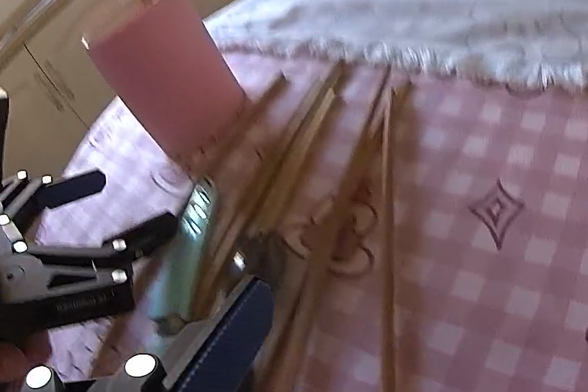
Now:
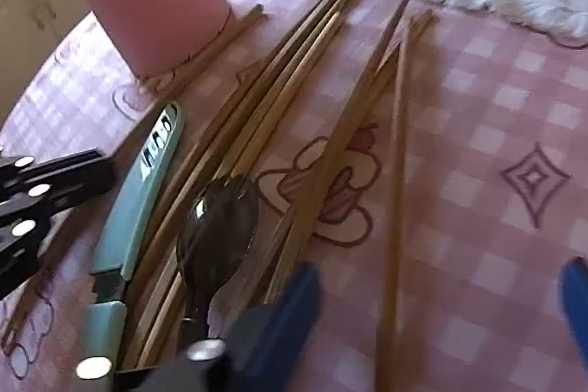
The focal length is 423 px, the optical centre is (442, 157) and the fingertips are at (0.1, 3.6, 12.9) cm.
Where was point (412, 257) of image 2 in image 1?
[405, 279]
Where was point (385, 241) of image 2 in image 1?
[382, 269]
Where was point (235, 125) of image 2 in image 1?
[260, 192]
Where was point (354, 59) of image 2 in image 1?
[350, 129]
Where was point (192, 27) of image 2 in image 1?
[214, 112]
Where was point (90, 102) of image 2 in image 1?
[131, 181]
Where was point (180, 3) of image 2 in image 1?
[200, 92]
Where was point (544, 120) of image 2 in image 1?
[504, 161]
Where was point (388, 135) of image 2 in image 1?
[380, 189]
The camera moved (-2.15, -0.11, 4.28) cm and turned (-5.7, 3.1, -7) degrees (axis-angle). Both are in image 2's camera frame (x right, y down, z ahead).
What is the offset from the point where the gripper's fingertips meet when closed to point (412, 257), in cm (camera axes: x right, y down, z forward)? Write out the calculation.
Same point in image 1: (405, 279)
Lens distortion: small
Without the rotation = (405, 279) rotated by (5.7, -3.1, 7) degrees = (371, 229)
Parallax in x = 371 - 412 = -41 px
Pixels from centre = 371 - 442 = -71 px
Depth = (focal length * move right - pixels from centre * move ahead) / parallax = (423 * (-2.15) - (-71) * 4.28) / (-41) = (-909.45 - (-303.88)) / (-41) = -605.57 / (-41) = 14.8 cm
Right of the camera = (x - centre x) * depth / focal length = (412 - 442) * 14.8 / 423 = -1.0 cm
Down from the camera = (y - centre y) * depth / focal length = (257 - 157) * 14.8 / 423 = 3.5 cm
Offset = (right, down, depth) - fingertips = (-1.0, 3.5, 14.8) - (0.1, 3.6, 12.9) = (-1.1, -0.1, 1.9) cm
Would closing now pinch that exact spot? no
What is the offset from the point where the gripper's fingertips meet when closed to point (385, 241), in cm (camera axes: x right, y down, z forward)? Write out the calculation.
Same point in image 1: (382, 269)
Lens distortion: small
Without the rotation = (382, 269) rotated by (5.7, -3.1, 7) degrees = (349, 217)
Parallax in x = 349 - 385 = -36 px
Pixels from centre = 349 - 442 = -93 px
Depth = (focal length * move right - pixels from centre * move ahead) / parallax = (423 * (-2.15) - (-93) * 4.28) / (-36) = (-909.45 - (-398.04)) / (-36) = -511.41 / (-36) = 14.2 cm
Right of the camera = (x - centre x) * depth / focal length = (385 - 442) * 14.2 / 423 = -1.9 cm
Down from the camera = (y - centre y) * depth / focal length = (241 - 157) * 14.2 / 423 = 2.8 cm
Offset = (right, down, depth) - fingertips = (-1.9, 2.8, 14.2) - (0.1, 3.6, 12.9) = (-2.0, -0.8, 1.3) cm
Would closing now pinch that exact spot? maybe
